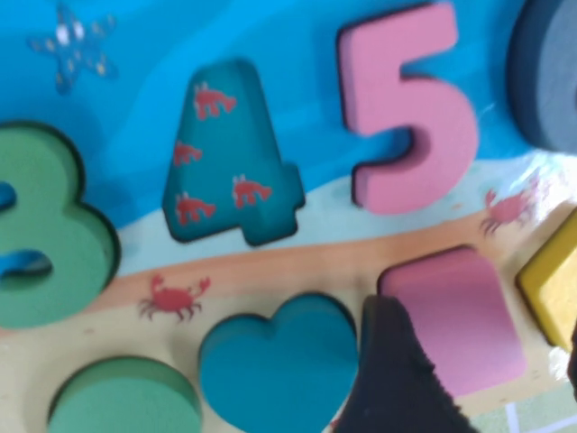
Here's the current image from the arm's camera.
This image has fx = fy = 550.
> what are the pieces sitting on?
a beach-themed puzzle board
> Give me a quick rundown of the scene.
Chunky coloured number and shape pieces sit on a board printed with sea and sand. The numbers run along the top and the shapes are below them. Dark gripper fingers poke in from the bottom and the right edge.
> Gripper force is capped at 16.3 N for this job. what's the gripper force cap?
16.3 N
> how far apart the teal heart at 275,362 and the point at 72,188
The 3D distance between the teal heart at 275,362 and the point at 72,188 comes to 5.7cm.
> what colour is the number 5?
pink
